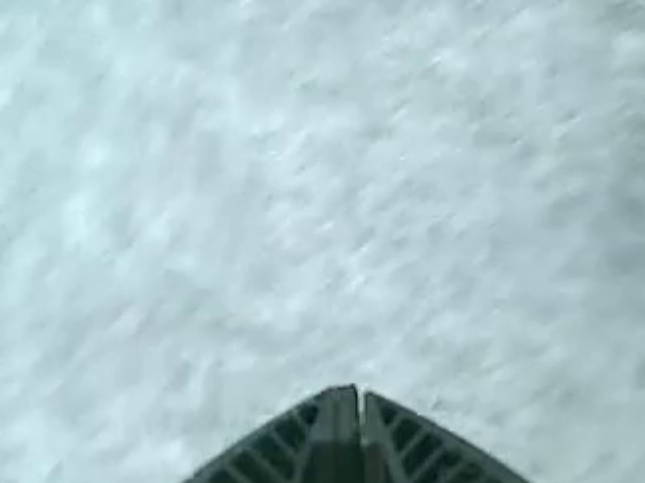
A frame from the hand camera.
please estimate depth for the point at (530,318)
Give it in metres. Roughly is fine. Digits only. 0.20
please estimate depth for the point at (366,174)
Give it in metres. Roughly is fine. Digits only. 0.21
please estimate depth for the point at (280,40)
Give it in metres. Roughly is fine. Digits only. 0.21
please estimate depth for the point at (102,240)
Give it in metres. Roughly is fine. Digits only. 0.23
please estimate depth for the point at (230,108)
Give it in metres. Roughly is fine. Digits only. 0.22
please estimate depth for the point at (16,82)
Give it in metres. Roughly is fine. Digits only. 0.24
